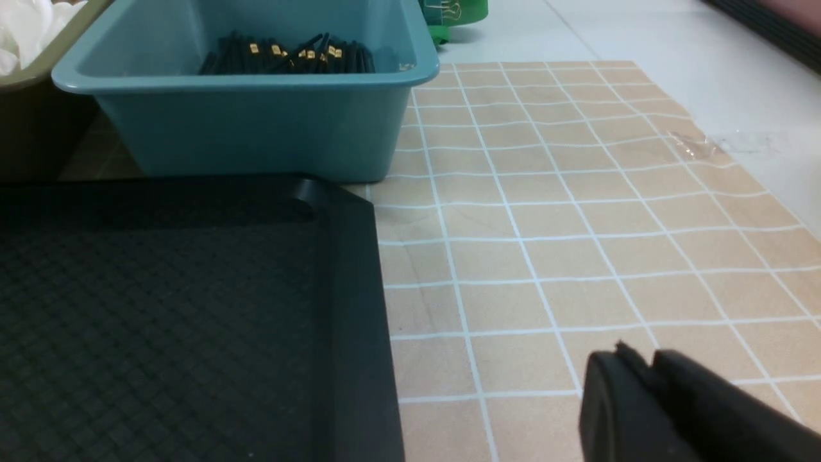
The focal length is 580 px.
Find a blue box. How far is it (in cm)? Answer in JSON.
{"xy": [257, 121], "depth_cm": 37.2}
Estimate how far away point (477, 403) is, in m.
0.285
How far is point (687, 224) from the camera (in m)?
0.413
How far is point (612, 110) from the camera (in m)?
0.556
